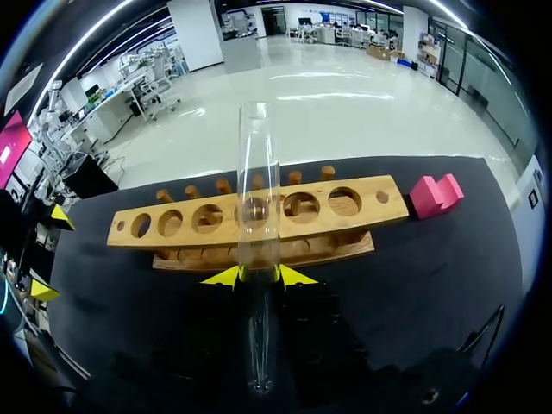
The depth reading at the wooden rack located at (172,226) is 0.125 m.
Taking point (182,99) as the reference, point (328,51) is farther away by 0.898 m.
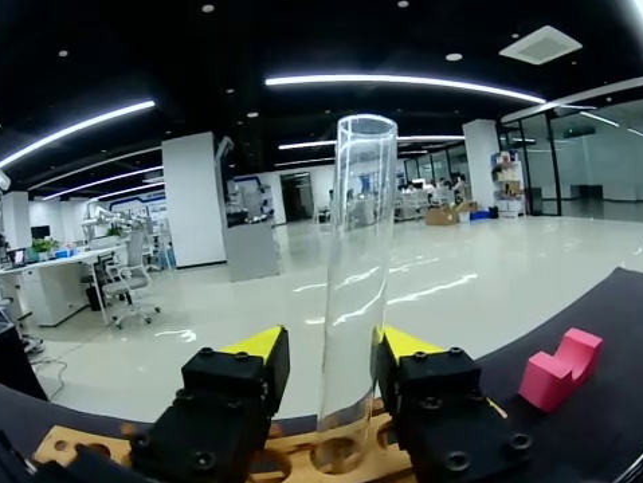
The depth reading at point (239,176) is 5.502 m.
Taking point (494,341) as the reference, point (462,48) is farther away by 1.353 m.
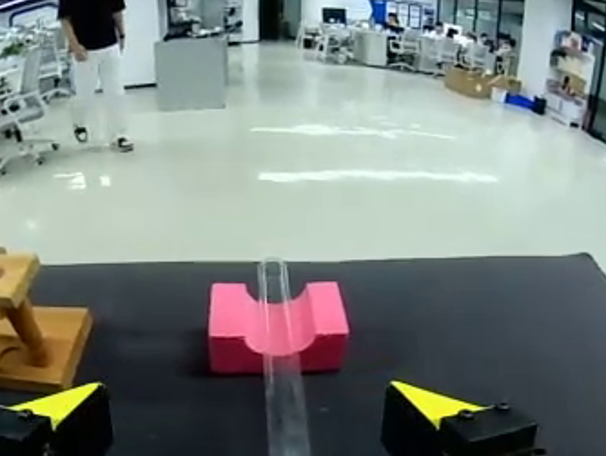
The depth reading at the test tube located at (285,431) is 0.185 m.
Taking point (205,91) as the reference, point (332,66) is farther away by 2.131 m.
